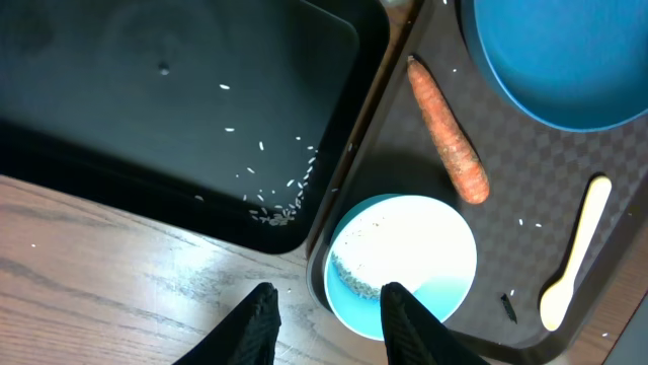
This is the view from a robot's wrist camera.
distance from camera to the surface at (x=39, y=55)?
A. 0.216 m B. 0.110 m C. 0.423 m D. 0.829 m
A.
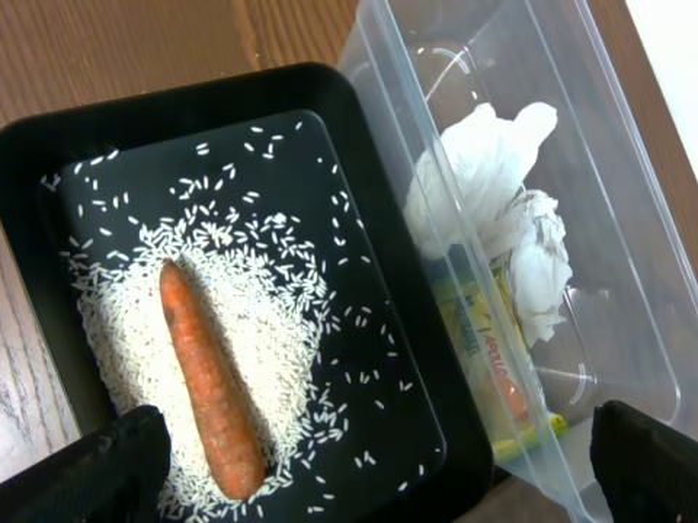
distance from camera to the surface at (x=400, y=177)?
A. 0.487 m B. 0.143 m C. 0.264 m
C.
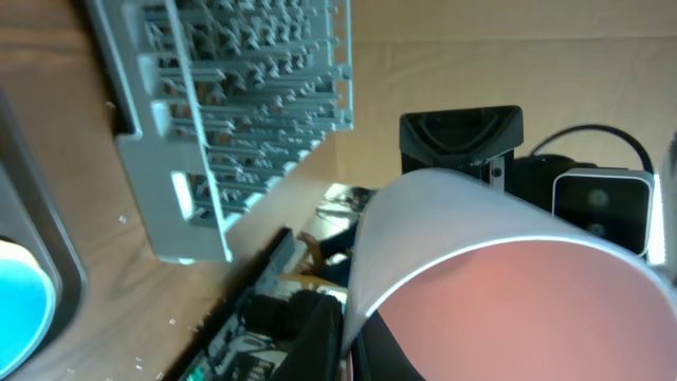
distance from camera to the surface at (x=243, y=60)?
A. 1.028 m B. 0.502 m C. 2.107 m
B.
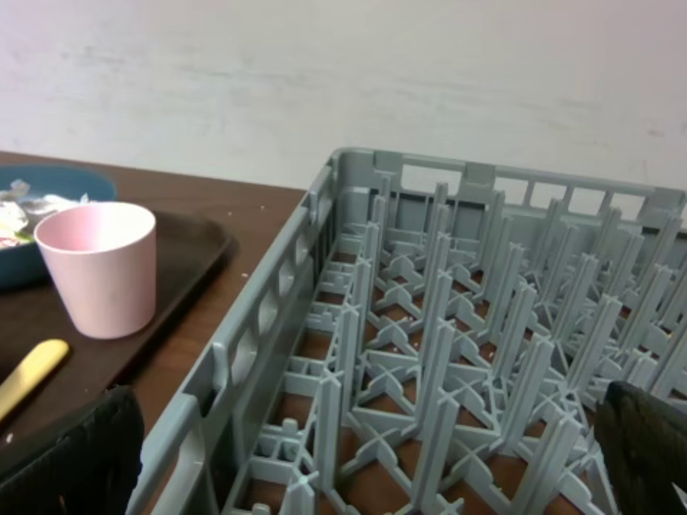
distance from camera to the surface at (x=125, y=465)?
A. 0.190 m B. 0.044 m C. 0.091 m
C.
